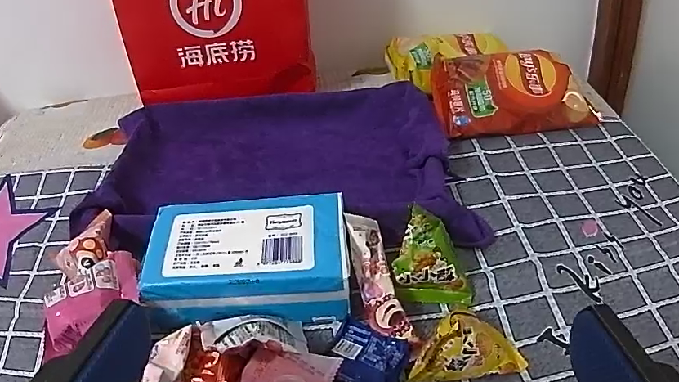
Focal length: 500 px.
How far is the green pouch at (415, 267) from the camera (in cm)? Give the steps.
Physical span ≈ 5.0 cm
Endpoints: (394, 277), (455, 251)
Span in pixels = sqrt((455 - 394)^2 + (277 - 251)^2) = 66 px
Distance = focal length * physical span / span in pixels = 500 * 5.0 / 66 = 37.9 cm
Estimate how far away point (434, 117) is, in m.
0.53
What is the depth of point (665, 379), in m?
0.07
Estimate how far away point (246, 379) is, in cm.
31.7
